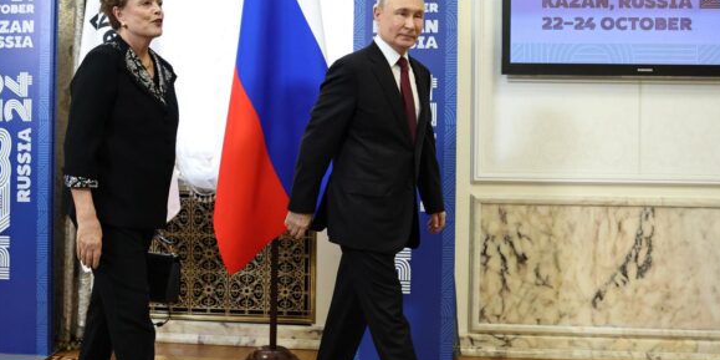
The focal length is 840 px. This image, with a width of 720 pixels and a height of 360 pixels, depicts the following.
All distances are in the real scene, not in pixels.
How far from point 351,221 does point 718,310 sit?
88.1 inches

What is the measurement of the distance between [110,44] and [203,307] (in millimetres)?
2137

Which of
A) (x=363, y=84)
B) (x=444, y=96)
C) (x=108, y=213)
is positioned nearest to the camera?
(x=108, y=213)

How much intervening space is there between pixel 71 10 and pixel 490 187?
220 centimetres

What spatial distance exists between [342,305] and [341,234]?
0.30 metres

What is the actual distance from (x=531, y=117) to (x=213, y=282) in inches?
68.8

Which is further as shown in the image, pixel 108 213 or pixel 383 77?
pixel 383 77

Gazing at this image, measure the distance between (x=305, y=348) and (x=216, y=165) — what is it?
988 mm

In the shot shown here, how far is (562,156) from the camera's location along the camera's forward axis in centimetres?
406

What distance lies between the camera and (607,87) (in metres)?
4.06

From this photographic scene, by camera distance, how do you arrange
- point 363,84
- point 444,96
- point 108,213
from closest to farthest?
point 108,213, point 363,84, point 444,96

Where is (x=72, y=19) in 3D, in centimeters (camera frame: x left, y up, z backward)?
(139, 78, -401)

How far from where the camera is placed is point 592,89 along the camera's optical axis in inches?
160

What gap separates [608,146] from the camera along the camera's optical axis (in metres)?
4.06

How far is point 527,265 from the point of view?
4074 mm

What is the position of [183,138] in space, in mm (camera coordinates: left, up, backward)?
(854, 198, -4026)

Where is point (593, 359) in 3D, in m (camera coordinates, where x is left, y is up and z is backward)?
(-1.10, -0.84, -4.03)

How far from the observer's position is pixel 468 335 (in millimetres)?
4089

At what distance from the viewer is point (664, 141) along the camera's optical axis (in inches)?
160

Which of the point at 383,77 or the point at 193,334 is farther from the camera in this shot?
the point at 193,334

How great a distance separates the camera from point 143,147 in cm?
227

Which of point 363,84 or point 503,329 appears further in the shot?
point 503,329

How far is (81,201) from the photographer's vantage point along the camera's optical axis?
2179mm
